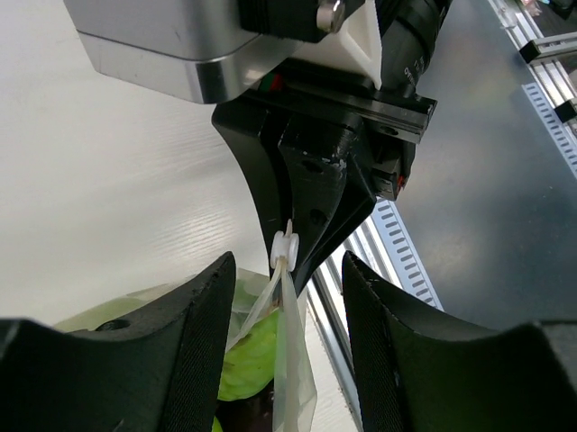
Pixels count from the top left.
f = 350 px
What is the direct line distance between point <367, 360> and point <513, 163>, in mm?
Around 541mm.

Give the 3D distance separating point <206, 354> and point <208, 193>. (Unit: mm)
Around 310mm.

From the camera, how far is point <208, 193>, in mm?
Around 394mm.

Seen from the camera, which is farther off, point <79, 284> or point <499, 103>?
Point <499, 103>.

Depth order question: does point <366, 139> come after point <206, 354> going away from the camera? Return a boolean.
True

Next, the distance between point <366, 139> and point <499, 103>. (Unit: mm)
Around 552mm.

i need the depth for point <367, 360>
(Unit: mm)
Around 101mm.

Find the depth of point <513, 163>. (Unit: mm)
Around 525mm.

